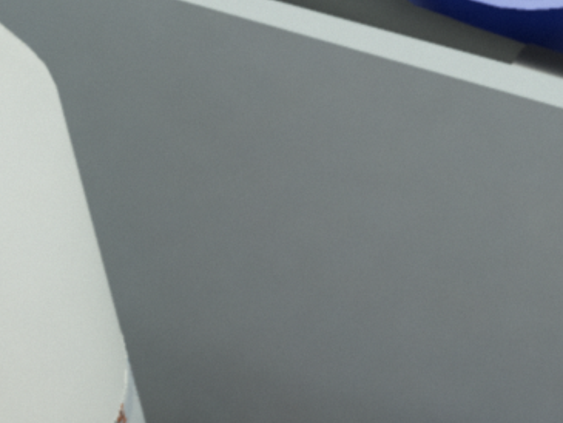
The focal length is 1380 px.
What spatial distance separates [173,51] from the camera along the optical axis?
12.98 inches

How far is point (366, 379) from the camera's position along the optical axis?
1.244 ft

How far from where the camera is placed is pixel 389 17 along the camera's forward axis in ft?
1.295

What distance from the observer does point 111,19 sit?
33.4 cm

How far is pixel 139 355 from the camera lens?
1.440 ft

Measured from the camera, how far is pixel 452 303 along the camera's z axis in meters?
0.337
